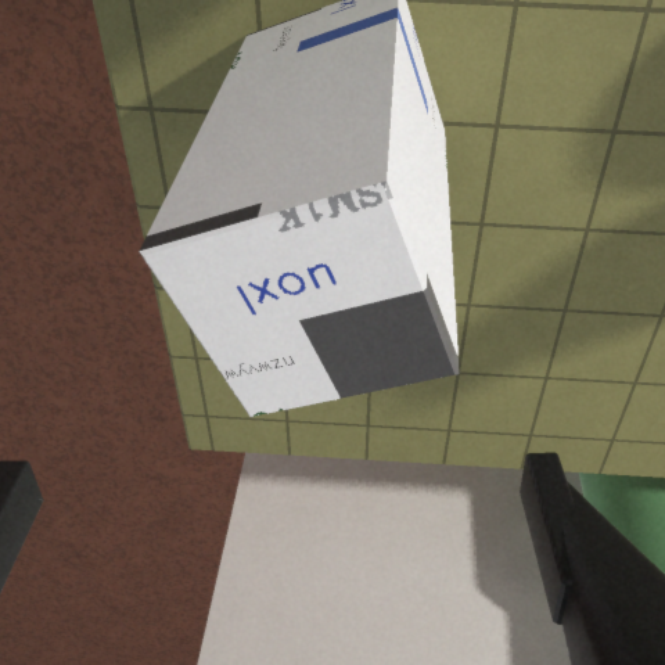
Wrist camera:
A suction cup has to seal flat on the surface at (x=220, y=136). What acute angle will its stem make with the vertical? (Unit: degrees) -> 90
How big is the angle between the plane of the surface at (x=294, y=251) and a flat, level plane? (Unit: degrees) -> 0
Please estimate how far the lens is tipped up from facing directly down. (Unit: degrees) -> 42
